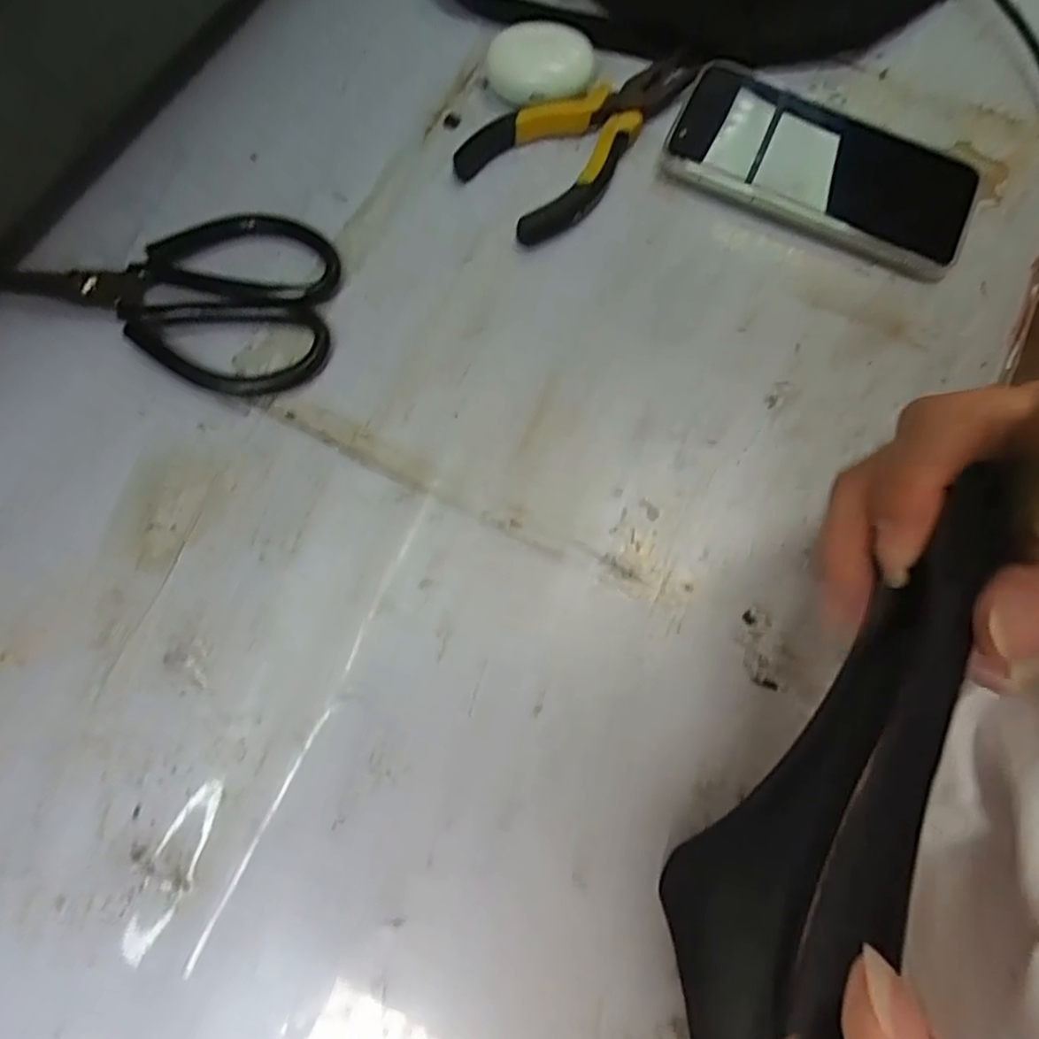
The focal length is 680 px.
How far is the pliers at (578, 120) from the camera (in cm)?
37.3
